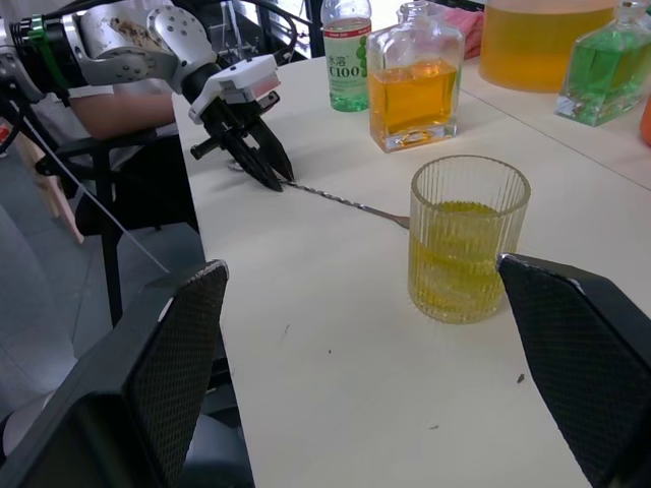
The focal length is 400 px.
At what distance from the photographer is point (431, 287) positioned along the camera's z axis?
10.68 inches

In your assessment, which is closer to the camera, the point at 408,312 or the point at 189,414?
the point at 189,414

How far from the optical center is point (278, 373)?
0.26 m

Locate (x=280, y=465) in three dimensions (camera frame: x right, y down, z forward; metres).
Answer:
(-0.024, 0.122, 0.217)

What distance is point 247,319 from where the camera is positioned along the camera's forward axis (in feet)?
0.98

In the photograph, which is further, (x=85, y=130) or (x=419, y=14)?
(x=85, y=130)

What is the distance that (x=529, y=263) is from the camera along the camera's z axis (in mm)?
90

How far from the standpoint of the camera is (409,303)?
29.3cm

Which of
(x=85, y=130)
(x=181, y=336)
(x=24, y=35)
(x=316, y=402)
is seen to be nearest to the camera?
(x=181, y=336)

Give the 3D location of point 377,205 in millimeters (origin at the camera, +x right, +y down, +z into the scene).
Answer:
(51, -35, 388)

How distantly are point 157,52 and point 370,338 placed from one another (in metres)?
0.32

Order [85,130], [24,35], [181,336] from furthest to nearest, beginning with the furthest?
[85,130], [24,35], [181,336]

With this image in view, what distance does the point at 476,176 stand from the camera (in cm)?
26.7

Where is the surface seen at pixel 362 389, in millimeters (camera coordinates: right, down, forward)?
(23, 91, 245)

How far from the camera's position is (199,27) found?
0.39 metres

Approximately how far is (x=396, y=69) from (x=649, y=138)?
0.27m

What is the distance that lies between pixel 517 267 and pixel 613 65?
0.46m

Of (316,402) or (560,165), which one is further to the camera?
(560,165)

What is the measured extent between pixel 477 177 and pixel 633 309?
0.21 metres

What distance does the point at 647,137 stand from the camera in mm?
400

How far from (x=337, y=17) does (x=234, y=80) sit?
0.22m

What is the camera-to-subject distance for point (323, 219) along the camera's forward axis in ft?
1.25

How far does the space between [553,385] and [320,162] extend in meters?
0.40
